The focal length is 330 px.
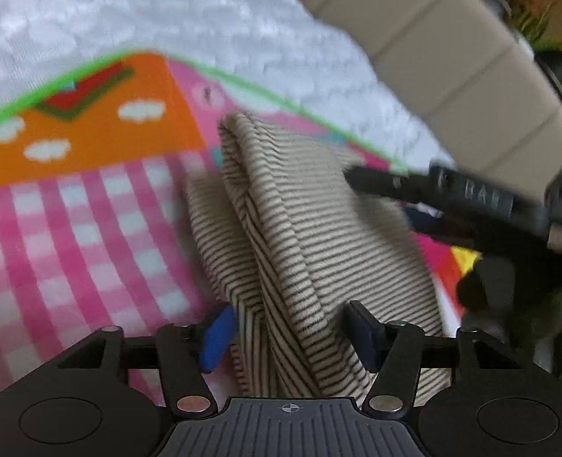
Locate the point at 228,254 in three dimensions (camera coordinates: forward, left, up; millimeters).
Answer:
(149, 24, -12)

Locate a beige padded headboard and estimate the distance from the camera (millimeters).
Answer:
(440, 56), 572 millimeters

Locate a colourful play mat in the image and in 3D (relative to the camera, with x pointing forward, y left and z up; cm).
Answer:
[69,221], at (14.8, 11.2, 0.4)

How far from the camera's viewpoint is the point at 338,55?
555mm

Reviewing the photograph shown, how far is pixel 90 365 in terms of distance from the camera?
0.07 meters

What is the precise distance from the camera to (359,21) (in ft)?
2.00

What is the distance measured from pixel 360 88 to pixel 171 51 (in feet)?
1.17

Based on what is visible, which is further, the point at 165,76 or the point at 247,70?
the point at 247,70

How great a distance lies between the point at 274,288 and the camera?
127mm

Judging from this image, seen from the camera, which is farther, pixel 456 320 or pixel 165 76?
pixel 456 320

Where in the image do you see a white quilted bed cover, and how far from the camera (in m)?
(157,12), 0.297 m

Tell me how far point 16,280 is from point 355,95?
1.648ft

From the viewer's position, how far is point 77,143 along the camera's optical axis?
16.9 centimetres

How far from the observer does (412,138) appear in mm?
551

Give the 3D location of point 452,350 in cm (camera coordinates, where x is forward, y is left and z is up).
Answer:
(8.3, -5.1, -3.6)

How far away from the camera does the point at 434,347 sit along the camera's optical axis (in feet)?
0.28

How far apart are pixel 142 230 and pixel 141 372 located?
79 mm

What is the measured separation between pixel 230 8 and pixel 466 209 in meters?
0.43

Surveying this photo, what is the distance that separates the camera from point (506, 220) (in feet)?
0.43

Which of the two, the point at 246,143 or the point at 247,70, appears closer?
the point at 246,143
